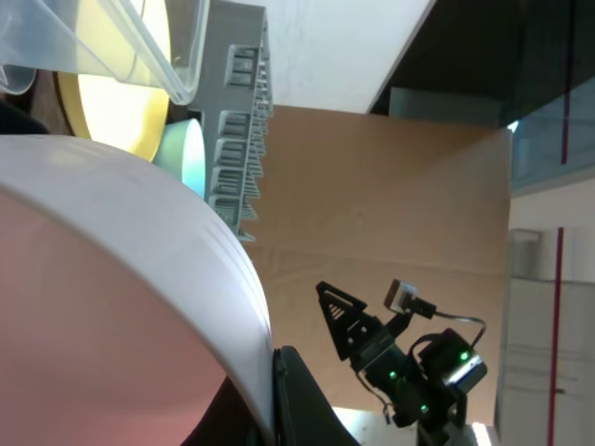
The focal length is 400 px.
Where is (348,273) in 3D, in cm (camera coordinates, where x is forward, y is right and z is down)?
(110.6, 13.5, 13.6)

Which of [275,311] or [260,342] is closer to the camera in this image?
[260,342]

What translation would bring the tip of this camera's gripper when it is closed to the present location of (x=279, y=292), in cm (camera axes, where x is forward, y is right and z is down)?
(100.0, -4.3, 15.6)

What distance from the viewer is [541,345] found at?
7.570ft

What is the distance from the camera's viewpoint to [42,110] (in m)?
0.237

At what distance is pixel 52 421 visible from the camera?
0.400ft

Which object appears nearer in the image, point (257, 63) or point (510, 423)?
point (257, 63)

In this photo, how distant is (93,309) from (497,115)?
48.85 inches

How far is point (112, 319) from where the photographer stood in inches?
4.94

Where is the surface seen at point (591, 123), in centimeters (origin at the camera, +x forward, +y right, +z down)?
(173.0, 119.0, -40.6)

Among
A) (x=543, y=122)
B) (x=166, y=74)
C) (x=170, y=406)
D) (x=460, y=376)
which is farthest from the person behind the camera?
(x=543, y=122)

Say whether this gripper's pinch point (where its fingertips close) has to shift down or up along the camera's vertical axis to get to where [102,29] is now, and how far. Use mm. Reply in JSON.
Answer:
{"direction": "up", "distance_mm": 104}

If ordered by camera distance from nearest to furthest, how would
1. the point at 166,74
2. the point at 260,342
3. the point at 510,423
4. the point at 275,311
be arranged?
the point at 260,342 → the point at 166,74 → the point at 275,311 → the point at 510,423

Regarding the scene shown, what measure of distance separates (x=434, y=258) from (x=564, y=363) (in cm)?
173.0

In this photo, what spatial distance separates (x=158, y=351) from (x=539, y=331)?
2634 mm

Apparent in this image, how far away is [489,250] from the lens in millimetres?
1129

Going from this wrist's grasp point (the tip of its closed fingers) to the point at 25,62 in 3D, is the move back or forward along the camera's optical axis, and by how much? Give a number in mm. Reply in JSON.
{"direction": "forward", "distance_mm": 93}

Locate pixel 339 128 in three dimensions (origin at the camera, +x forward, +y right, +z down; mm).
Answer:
(1138, 112, -265)

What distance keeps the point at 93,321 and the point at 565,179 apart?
211.6cm

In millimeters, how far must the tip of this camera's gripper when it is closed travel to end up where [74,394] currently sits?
76

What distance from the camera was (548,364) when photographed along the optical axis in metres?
2.303

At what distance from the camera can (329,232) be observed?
1.113 m

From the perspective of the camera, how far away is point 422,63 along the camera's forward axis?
3.140 ft

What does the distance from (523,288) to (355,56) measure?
6.442 ft

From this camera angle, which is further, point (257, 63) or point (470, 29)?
point (470, 29)

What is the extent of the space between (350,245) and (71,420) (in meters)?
1.011

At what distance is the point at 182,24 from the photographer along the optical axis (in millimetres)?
208
